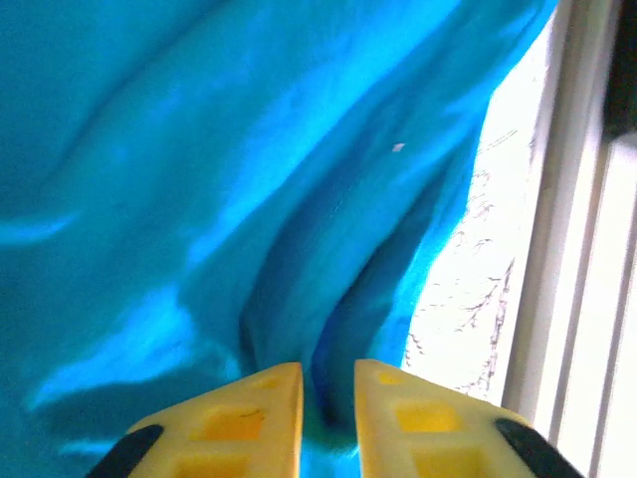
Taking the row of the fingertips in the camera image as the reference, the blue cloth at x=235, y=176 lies above it.
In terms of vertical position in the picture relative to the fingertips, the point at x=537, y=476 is further down.
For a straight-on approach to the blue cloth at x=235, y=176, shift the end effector 2 cm to the left and 4 cm up.
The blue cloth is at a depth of 10 cm.
